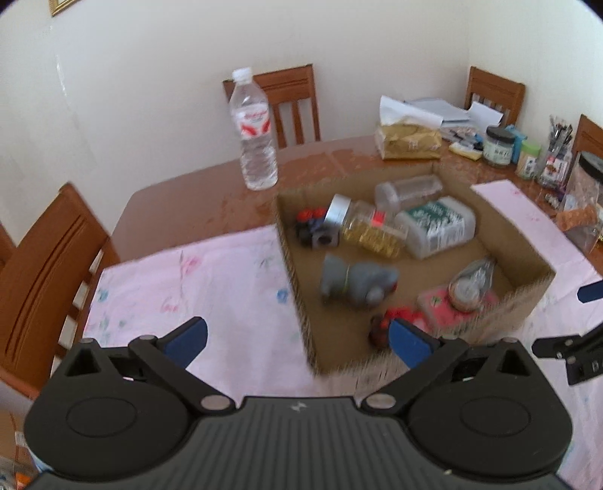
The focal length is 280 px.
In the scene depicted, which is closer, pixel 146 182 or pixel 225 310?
pixel 225 310

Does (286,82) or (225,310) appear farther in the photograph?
(286,82)

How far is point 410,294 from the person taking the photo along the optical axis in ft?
0.908

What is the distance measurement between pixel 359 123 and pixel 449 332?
1.305 meters

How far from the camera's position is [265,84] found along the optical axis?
3.306 ft

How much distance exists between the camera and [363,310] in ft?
0.897

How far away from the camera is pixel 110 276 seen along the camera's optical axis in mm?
377

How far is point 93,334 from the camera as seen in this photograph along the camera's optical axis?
297mm

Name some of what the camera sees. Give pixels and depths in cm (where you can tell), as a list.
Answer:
- water bottle (256, 131)
- brown wooden desk (196, 211): 48.4 cm

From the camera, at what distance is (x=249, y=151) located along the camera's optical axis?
17.77 inches

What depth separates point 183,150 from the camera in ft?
3.763

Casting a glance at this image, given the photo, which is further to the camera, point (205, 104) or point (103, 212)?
point (103, 212)

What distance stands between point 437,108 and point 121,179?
156.3 cm

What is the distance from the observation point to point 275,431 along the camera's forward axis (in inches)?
1.96

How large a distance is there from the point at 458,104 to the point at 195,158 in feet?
4.809

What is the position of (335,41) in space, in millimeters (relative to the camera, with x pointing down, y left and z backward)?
(-930, -162, -969)

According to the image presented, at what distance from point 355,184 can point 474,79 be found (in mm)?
1365

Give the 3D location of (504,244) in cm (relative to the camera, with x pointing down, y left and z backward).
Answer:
(-1.1, -23.8, -26.1)
